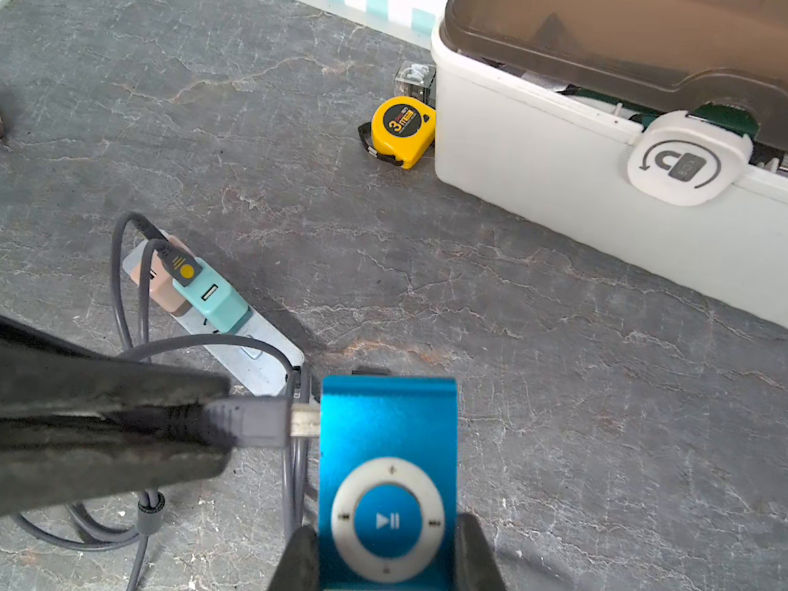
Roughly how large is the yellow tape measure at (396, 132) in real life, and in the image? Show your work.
True size ≈ 6.2 cm
Opposite edges: (377, 157), (422, 102)
Size in pixels = √((422 - 377)² + (157 - 102)²) = 71 px
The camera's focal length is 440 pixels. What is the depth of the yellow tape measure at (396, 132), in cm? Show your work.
Depth = focal length × true size / size in pixels = 440 × 6.2 / 71 = 38.4 cm
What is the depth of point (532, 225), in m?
0.38
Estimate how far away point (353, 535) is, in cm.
8.7
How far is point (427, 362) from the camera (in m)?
0.34
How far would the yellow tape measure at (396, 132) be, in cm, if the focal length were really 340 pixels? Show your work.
Depth = focal length × true size / size in pixels = 340 × 6.2 / 71 = 29.7 cm
